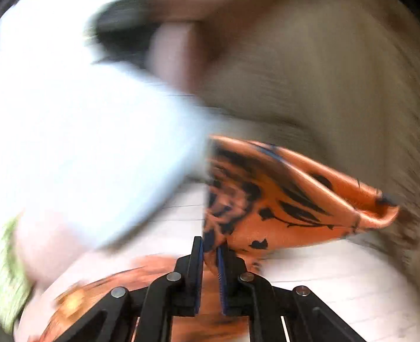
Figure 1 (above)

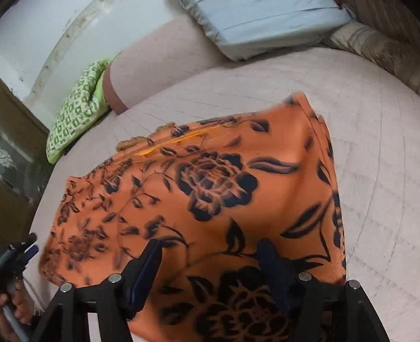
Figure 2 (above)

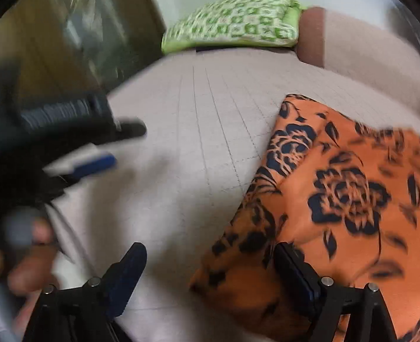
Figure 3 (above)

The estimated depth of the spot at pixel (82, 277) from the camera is 15.6 centimeters.
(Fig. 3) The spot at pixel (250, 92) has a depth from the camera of 34.1 centimeters.
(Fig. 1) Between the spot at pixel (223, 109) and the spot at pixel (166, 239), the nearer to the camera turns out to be the spot at pixel (166, 239).
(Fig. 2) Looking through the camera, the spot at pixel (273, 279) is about 7.5 centimeters away.
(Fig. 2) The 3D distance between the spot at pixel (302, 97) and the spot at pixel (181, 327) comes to 24.2 centimeters.
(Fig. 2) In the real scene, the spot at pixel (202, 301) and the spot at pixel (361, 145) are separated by 20.6 centimeters, point to point.
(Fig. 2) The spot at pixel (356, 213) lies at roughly 11.0 centimeters from the camera.
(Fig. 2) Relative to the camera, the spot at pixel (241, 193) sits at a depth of 14.0 centimeters.
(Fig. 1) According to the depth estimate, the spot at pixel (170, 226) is 31.5 centimeters from the camera.
